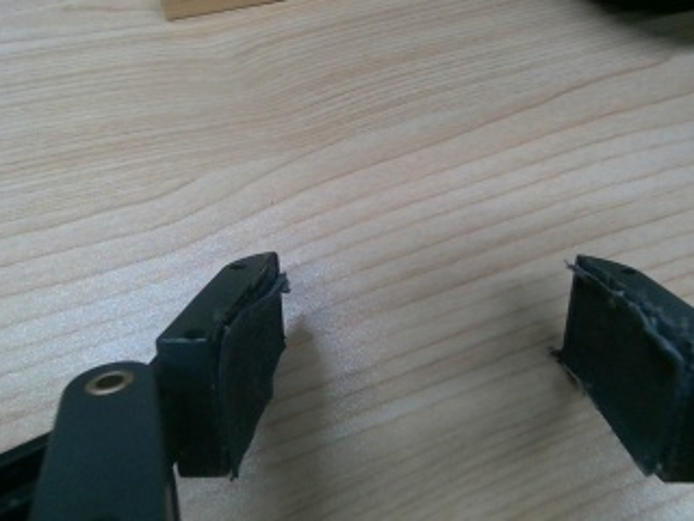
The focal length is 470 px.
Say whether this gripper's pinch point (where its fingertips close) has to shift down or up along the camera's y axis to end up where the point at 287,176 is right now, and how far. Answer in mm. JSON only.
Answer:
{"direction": "up", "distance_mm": 31}

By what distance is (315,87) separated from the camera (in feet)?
0.503

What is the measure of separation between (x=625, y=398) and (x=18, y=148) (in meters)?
0.169

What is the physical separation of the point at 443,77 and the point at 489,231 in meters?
0.060

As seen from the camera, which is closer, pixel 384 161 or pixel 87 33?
pixel 384 161

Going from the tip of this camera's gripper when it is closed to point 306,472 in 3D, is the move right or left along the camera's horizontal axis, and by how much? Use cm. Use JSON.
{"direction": "left", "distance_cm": 2.6}

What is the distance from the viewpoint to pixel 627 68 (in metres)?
0.151

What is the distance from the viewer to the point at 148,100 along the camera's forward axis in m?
0.153

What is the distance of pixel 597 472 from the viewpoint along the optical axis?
95 mm

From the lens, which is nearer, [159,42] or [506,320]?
[506,320]

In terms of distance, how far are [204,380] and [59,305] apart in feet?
0.234

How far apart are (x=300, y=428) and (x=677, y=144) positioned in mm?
135

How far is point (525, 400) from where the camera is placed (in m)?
0.103

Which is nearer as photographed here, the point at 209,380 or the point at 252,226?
the point at 209,380

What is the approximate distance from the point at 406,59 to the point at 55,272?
0.402ft

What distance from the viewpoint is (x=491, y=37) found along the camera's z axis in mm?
162

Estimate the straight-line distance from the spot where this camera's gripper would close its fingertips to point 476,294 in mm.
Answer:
15

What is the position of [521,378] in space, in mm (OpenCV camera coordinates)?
(40, 27, 105)

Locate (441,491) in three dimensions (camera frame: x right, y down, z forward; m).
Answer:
(0.019, 0.048, 0.095)

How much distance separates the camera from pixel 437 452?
0.099m

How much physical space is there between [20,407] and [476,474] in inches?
3.93

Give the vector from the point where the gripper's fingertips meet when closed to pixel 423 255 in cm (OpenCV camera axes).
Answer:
(0.3, -0.9, 0.9)

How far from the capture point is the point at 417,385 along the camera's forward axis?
106mm

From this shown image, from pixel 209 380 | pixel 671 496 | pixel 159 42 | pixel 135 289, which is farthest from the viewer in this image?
pixel 159 42

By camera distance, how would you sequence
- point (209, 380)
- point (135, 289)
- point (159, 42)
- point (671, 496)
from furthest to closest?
1. point (159, 42)
2. point (135, 289)
3. point (671, 496)
4. point (209, 380)

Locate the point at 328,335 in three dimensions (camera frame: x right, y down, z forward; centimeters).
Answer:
(-0.4, 1.8, 11.3)

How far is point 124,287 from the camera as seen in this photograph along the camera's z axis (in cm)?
12.1
